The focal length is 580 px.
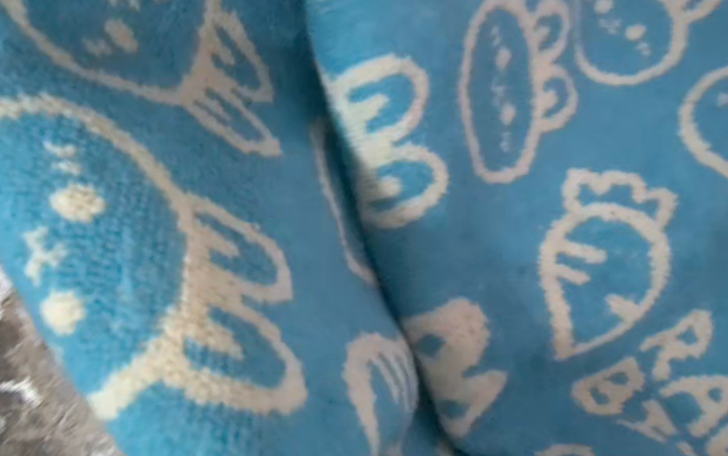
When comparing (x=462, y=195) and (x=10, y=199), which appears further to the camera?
(x=462, y=195)

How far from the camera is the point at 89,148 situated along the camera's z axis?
0.280ft

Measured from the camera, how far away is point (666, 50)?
0.713ft

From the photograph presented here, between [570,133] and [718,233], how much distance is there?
0.178 feet

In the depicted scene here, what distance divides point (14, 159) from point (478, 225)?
0.13 metres

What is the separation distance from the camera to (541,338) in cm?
18.5

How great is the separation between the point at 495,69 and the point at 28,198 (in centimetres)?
13.7

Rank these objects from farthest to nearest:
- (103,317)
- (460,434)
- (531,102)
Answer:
(531,102) > (460,434) > (103,317)

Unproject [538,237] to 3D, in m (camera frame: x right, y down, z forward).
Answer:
(0.054, 0.003, 0.190)

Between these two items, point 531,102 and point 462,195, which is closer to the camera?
point 462,195

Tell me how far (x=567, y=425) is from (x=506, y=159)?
77 millimetres

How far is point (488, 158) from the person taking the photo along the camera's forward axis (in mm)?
181

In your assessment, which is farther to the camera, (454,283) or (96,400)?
(454,283)

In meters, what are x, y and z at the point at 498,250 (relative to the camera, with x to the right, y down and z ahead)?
(0.039, 0.007, 0.181)

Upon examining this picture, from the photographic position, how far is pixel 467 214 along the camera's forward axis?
6.85 inches

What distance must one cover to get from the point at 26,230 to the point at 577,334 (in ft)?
0.53

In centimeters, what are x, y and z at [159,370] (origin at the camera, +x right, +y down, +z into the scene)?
(-2.8, 1.8, 7.7)

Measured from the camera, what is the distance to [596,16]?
0.22 meters

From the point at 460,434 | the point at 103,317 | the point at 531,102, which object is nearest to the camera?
the point at 103,317

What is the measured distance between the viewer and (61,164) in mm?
82

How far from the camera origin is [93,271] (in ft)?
0.26

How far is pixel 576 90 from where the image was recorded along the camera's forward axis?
0.21 m

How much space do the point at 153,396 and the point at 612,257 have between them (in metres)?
0.16
